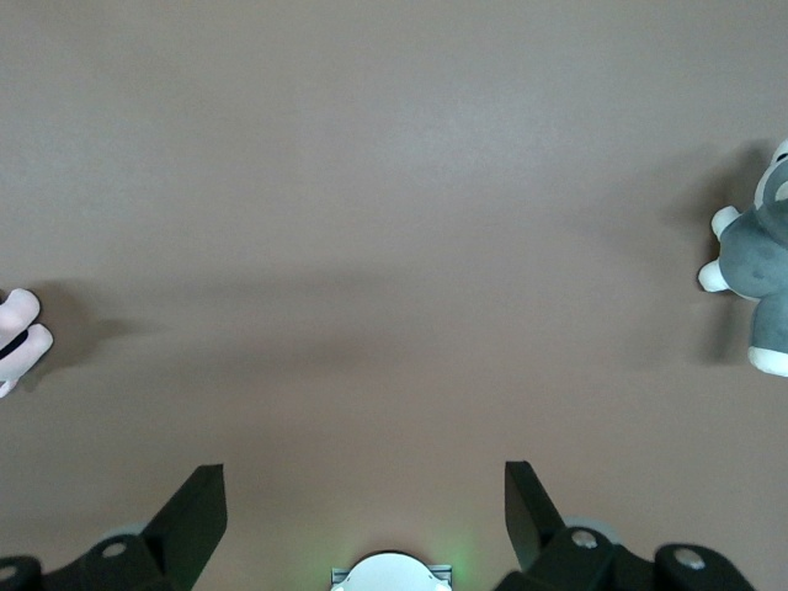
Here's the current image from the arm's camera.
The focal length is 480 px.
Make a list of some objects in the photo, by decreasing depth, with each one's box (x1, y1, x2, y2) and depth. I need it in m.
1. white plush toy: [0, 289, 53, 398]; 0.621 m
2. gray plush toy: [698, 139, 788, 377]; 0.545 m

